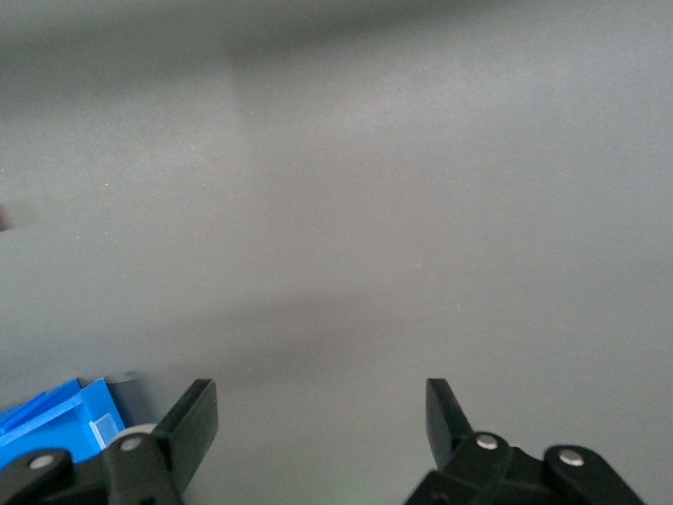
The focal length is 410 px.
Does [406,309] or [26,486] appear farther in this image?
[406,309]

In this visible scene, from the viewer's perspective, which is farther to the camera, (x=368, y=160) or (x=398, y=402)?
(x=398, y=402)

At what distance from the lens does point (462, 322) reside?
601 millimetres

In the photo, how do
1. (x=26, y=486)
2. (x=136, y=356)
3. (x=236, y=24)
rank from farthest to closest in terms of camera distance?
(x=136, y=356), (x=236, y=24), (x=26, y=486)

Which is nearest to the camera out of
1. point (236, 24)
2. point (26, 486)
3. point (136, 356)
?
point (26, 486)

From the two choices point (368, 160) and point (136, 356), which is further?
point (136, 356)

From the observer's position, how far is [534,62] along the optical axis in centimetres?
52.4

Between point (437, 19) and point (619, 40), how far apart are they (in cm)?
23.5

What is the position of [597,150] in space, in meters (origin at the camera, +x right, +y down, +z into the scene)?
(0.350, -0.139, 0.545)

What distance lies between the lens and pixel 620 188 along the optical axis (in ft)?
1.820

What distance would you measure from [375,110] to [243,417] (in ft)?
1.650

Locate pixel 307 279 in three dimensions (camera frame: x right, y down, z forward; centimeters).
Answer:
(-4.6, 3.7, 59.3)

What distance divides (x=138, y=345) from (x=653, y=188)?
2.555 ft

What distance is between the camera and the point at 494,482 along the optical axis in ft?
0.303

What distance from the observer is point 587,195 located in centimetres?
55.8

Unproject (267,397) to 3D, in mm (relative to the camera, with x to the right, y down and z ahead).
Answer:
(-112, 224, 635)

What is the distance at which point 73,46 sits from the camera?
534 mm

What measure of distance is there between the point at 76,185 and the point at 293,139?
1.044ft

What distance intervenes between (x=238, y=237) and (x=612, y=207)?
526mm

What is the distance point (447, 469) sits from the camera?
0.096 m

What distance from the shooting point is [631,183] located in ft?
1.814

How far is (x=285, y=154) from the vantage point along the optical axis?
0.557 m

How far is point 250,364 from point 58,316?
0.303m
